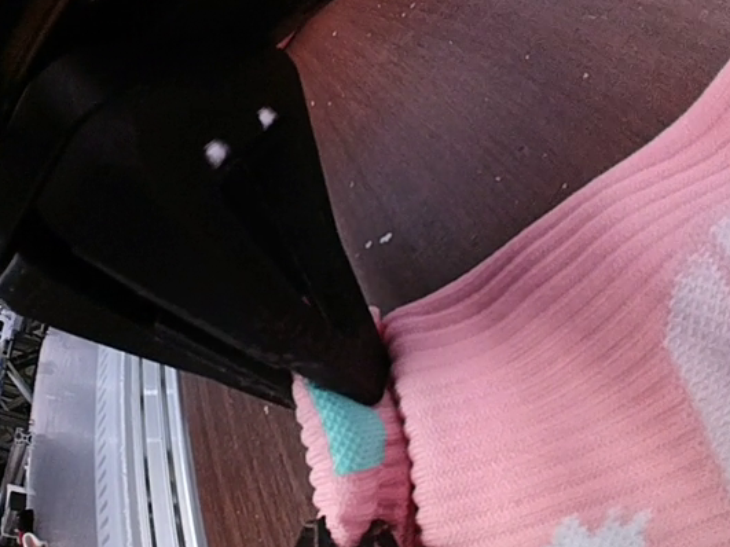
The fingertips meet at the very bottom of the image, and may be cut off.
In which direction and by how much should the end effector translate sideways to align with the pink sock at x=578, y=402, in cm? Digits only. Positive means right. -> +4.1
